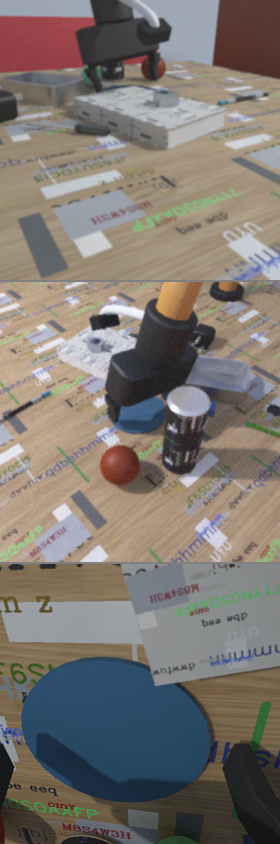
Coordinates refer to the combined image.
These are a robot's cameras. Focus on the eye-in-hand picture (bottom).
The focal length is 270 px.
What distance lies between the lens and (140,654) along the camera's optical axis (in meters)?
0.117

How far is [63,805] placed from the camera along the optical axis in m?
0.195

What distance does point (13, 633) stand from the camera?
0.115 m

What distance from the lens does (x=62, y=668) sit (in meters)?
0.120

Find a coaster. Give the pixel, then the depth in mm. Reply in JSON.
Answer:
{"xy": [115, 730], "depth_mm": 141}

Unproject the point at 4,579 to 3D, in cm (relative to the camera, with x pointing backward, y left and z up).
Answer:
(-10.0, 5.6, 5.1)

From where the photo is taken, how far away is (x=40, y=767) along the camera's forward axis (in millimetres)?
172

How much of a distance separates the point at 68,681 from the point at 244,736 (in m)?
0.089

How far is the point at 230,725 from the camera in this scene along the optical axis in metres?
0.137

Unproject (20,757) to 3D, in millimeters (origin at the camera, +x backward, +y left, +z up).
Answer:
(-169, 75, -33)

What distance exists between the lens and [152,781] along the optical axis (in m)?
0.162

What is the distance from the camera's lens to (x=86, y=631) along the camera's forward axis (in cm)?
11.2
